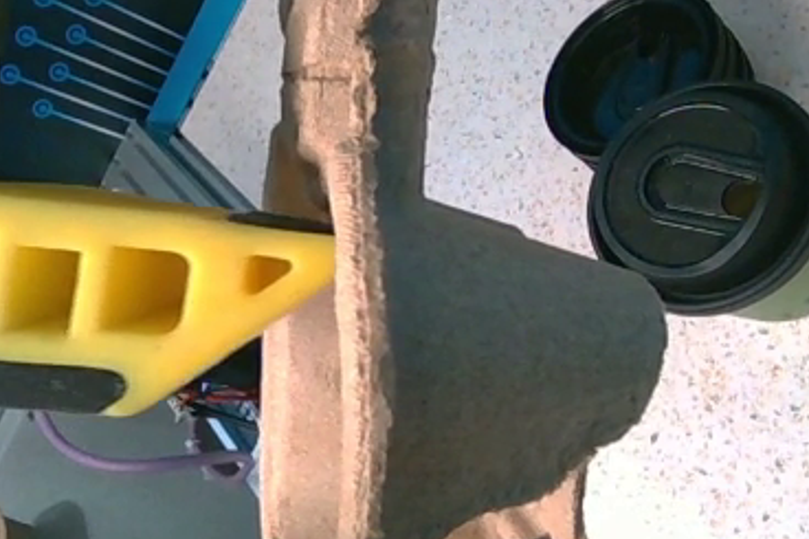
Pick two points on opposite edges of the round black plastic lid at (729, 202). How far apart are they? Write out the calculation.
True span: about 8.0 cm
Endpoints: (627, 127), (806, 259)
Apparent span = sqrt((806 - 627)^2 + (259 - 127)^2) = 222 px
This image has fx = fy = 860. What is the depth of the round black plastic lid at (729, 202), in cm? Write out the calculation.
Depth = focal length * true span / apparent span = 860 * 8.0 / 222 = 31.0 cm
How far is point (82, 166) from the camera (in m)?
0.826
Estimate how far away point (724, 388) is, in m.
0.406
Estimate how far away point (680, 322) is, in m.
0.427
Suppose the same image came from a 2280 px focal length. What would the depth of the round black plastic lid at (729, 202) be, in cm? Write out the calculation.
Depth = focal length * true span / apparent span = 2280 * 8.0 / 222 = 82.2 cm
